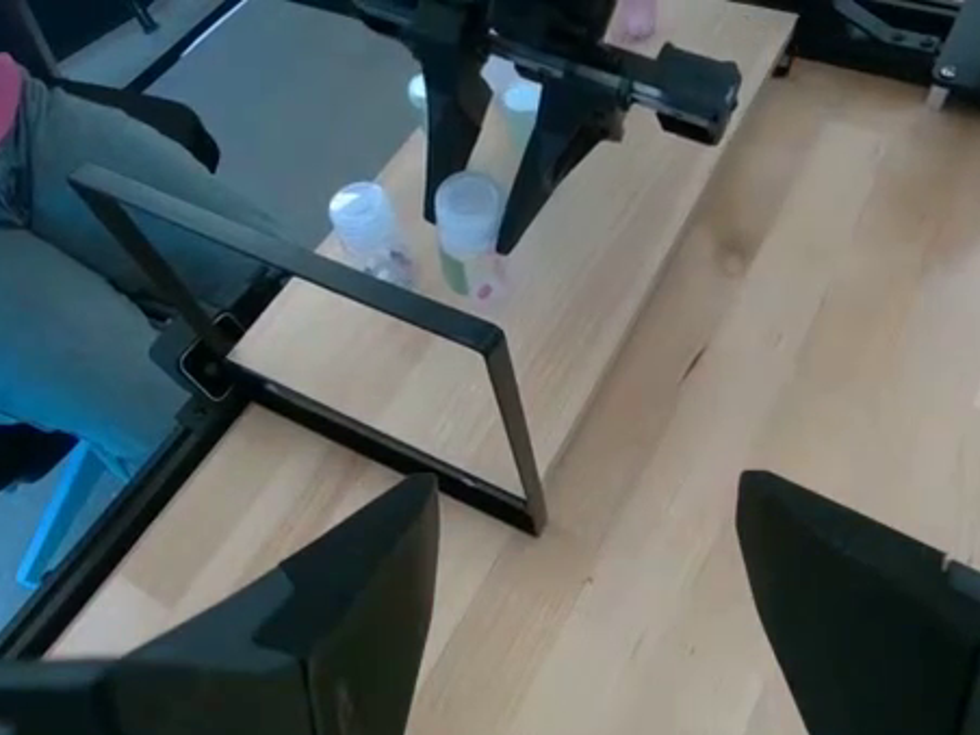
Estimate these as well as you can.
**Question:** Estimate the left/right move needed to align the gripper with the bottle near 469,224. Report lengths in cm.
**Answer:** left by 4.3 cm

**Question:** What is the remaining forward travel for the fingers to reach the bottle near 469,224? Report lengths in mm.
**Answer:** 214 mm

